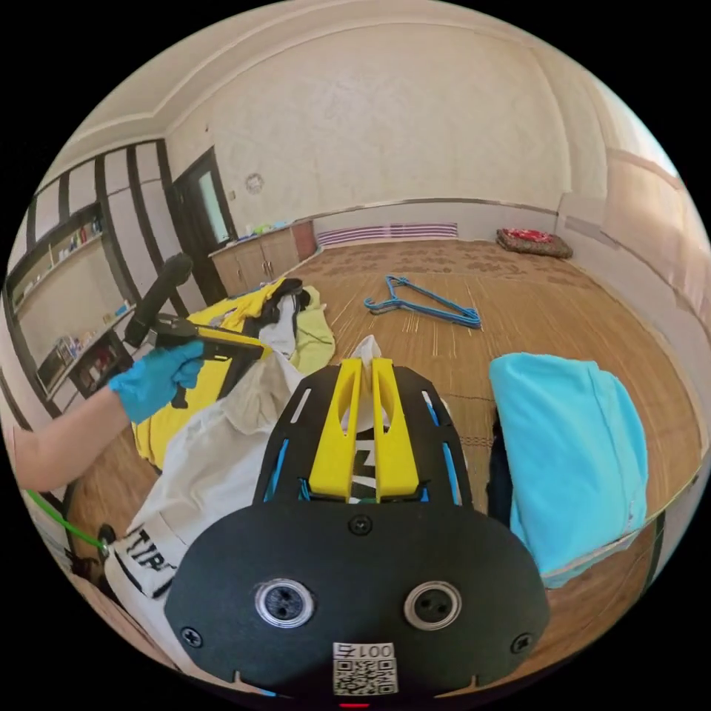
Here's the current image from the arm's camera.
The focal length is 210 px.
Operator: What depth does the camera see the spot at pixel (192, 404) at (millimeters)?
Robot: 405 mm
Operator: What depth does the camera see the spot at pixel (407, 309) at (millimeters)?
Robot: 667 mm
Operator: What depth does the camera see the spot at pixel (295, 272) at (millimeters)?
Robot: 1439 mm
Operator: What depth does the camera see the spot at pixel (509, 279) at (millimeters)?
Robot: 807 mm
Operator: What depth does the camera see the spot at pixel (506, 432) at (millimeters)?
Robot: 203 mm
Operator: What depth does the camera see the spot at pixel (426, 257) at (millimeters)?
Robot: 1202 mm
